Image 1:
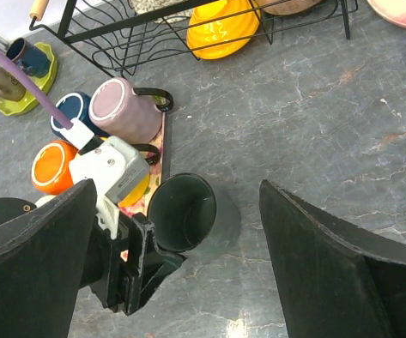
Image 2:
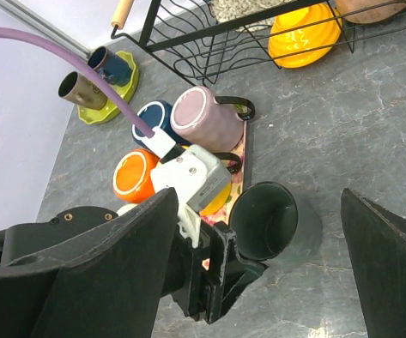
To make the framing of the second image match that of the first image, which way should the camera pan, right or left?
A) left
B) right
B

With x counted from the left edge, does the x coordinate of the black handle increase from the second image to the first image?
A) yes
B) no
B

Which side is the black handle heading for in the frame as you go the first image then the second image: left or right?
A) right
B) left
A

